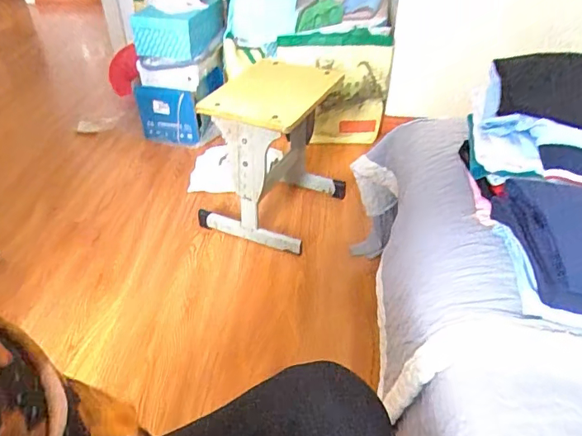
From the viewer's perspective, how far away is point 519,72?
2.430 ft

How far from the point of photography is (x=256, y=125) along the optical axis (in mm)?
1097

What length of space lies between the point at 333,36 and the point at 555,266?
46.23 inches

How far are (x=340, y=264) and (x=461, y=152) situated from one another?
1.454ft

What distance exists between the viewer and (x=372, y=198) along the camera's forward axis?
1.222 metres

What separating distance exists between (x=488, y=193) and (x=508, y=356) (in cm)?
25.6

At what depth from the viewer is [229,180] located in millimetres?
1548

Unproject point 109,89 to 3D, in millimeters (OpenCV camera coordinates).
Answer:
(-878, -620, 2306)

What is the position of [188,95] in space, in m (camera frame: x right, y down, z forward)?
(-0.361, -0.431, 1.692)

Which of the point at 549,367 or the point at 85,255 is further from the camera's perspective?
the point at 85,255

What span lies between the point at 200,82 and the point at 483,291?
135.2 centimetres

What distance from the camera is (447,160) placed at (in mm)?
856

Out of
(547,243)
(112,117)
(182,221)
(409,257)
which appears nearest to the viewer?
(547,243)

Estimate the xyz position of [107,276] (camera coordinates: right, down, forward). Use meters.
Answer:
(-0.460, 0.146, 1.184)

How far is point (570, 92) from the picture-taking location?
72.8cm

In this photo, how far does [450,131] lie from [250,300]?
58.0 cm

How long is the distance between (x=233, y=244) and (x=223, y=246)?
29mm

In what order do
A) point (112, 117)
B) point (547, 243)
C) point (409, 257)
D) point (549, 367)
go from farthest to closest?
point (112, 117) > point (409, 257) > point (547, 243) > point (549, 367)

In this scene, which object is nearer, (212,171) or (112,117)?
(212,171)

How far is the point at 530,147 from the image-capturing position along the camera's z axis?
643 mm

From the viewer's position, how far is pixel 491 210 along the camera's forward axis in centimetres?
67.7

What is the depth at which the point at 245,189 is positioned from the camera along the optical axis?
1.220 metres

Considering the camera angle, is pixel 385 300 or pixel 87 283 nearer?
pixel 385 300
